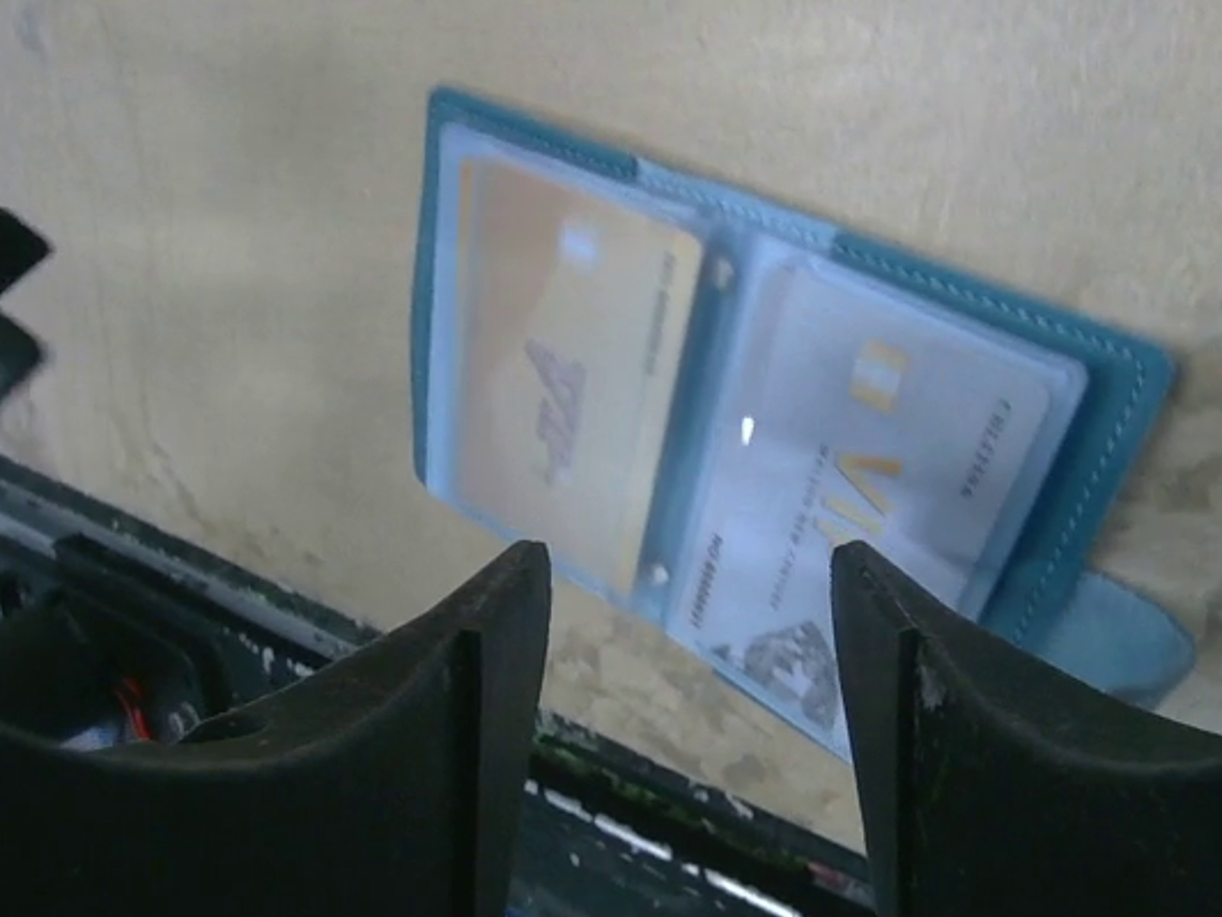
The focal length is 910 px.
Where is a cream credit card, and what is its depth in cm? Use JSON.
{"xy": [577, 283], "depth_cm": 18.4}
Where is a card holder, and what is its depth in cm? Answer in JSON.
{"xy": [690, 384], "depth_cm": 17.7}
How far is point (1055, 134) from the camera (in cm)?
13.4
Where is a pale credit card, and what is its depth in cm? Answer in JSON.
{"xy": [883, 426], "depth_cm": 16.0}
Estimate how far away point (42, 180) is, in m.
0.309
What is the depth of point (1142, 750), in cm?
6.5
